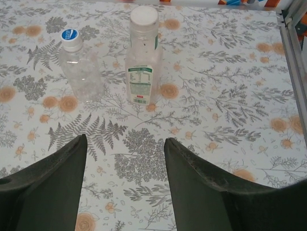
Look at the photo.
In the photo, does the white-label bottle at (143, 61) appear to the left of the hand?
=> nope
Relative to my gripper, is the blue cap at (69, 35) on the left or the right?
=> Relative to my fingers, the blue cap at (69, 35) is on my left.
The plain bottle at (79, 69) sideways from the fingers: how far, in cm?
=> Measured sideways from the fingers, the position of the plain bottle at (79, 69) is 8.2 cm to the left.
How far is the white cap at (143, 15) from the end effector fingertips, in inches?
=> From the end effector fingertips to the white cap at (143, 15) it is 8.3 in.
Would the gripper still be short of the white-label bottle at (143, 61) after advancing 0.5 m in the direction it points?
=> nope
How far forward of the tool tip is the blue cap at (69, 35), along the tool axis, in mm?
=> Along the tool axis, the blue cap at (69, 35) sits beyond the tool tip by 231 mm.
